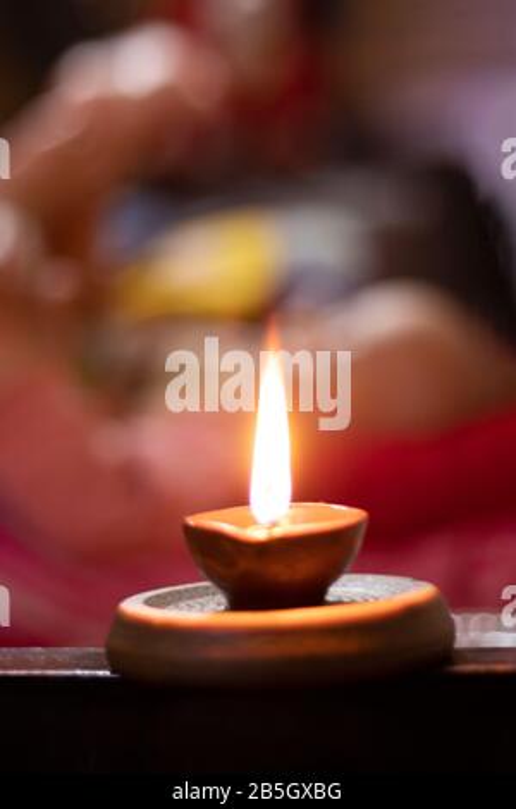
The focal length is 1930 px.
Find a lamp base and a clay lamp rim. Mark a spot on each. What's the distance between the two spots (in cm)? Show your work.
Lamp base: pixel (282, 634), depth: about 62.5 cm
Clay lamp rim: pixel (282, 527), depth: about 64.7 cm
Gap in the image plane: about 3.3 cm
Depth gap = 64.7 - 62.5 = 2.2 cm
Straight-line distance = sqrt(gap in the image plane^2 + depth gap^2) = sqrt(3.3^2 + 2.2^2) = 4.0 cm
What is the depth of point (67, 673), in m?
0.65
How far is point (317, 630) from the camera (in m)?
0.63
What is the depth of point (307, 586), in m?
0.65
